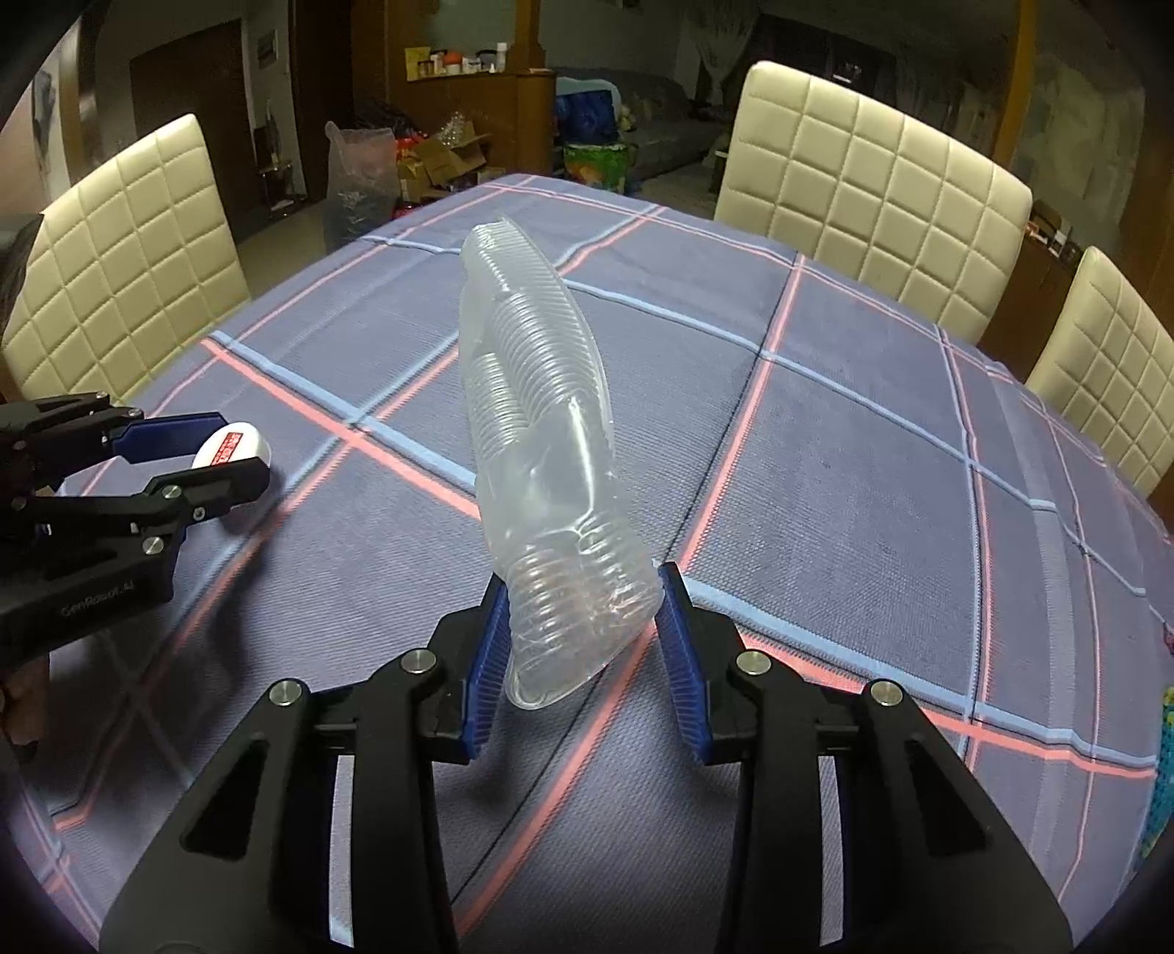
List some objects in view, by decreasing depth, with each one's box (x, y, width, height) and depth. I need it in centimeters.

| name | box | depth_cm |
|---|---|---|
| gray sofa | [555, 68, 172, 113] | 278.3 |
| green container | [564, 143, 66, 51] | 210.0 |
| blue bag | [555, 90, 64, 55] | 198.0 |
| cardboard box | [397, 156, 35, 48] | 180.5 |
| cardboard box | [412, 122, 77, 64] | 173.3 |
| clear plastic bag | [323, 121, 78, 130] | 164.8 |

